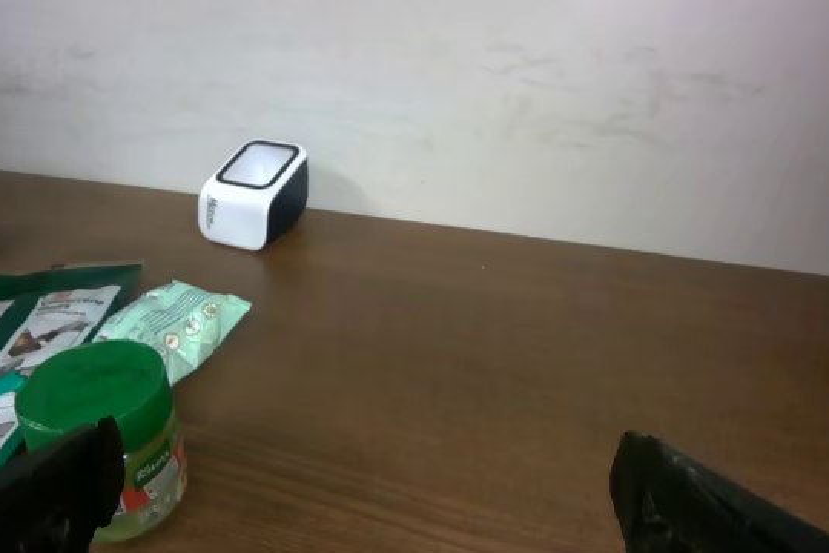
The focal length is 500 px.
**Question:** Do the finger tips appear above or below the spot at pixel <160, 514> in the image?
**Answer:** Above.

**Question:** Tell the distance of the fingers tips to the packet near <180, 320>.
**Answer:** 28.6 cm.

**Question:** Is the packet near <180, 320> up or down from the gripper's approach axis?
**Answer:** Down.

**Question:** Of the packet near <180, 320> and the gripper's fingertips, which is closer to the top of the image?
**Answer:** The packet near <180, 320>.

